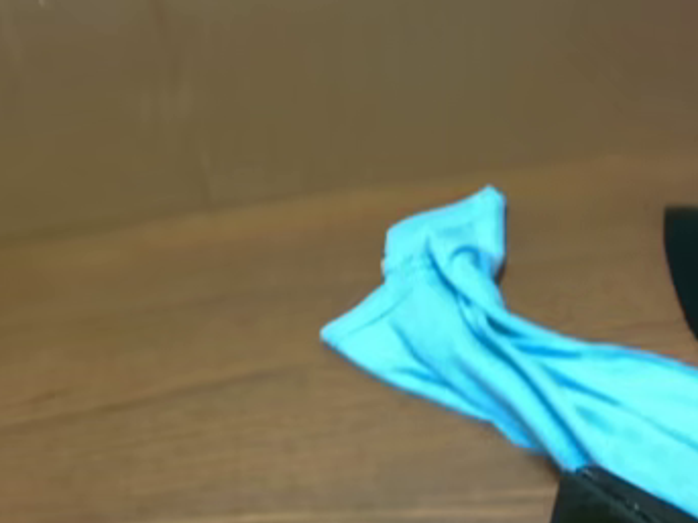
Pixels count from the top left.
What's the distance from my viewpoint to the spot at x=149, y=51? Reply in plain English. It's 58.3 centimetres away.
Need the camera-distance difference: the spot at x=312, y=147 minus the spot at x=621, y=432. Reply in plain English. 28.5 centimetres farther.
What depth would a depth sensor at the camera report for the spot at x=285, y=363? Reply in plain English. I'd estimate 46.7 centimetres.
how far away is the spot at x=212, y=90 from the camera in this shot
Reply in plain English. I'd estimate 61.0 centimetres.
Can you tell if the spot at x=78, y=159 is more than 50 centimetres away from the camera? Yes
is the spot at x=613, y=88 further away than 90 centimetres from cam No
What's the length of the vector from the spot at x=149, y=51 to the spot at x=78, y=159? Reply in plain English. They're about 13.6 centimetres apart.
